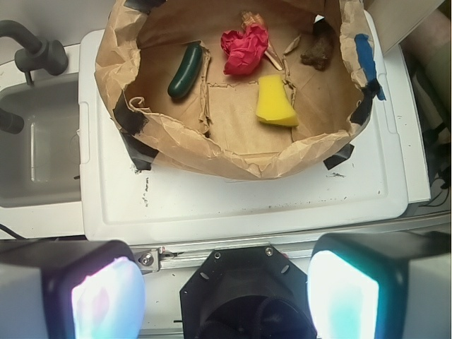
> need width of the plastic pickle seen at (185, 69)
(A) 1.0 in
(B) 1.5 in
(A) 1.0 in
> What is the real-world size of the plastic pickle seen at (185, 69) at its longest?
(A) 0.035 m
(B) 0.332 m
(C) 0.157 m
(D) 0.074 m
(D) 0.074 m
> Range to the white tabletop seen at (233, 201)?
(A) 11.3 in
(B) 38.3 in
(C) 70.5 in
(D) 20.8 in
(A) 11.3 in
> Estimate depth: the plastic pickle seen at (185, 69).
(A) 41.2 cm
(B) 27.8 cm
(B) 27.8 cm
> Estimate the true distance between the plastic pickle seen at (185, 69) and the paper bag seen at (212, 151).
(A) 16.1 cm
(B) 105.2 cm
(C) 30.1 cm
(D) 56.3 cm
(A) 16.1 cm
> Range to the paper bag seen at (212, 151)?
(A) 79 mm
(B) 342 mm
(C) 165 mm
(C) 165 mm
